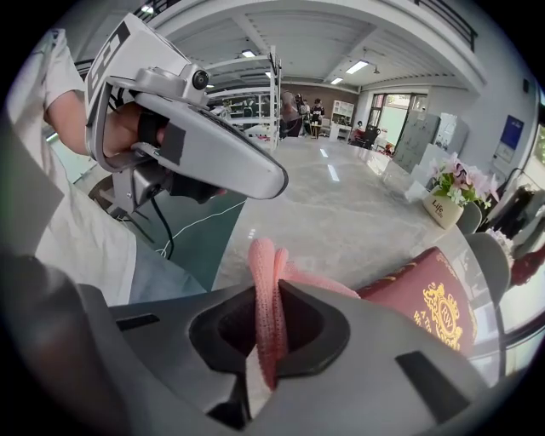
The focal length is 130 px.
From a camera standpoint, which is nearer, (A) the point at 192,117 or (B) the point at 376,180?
(A) the point at 192,117

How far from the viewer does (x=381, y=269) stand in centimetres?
14.4

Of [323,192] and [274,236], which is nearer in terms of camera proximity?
[274,236]

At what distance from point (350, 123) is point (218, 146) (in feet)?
19.683

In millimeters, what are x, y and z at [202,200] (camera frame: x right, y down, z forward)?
(-75, -17, 122)

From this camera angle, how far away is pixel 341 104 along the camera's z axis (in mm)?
3490

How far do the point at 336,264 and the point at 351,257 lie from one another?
27mm

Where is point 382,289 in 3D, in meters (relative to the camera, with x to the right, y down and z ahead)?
(0.102, 0.069, 0.091)

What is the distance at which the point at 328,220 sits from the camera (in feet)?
0.692

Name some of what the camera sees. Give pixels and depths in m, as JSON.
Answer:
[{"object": "cloth", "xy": [265, 256], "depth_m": 0.104}]

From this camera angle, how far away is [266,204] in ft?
0.768

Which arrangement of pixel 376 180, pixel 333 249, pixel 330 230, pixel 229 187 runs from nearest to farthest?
pixel 229 187
pixel 333 249
pixel 330 230
pixel 376 180

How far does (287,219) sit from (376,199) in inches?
9.35

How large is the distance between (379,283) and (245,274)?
14.7 cm

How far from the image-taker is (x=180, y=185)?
0.111 m

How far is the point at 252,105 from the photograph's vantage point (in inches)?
131.12

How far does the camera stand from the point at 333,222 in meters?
0.207

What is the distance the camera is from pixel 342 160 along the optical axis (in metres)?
0.437
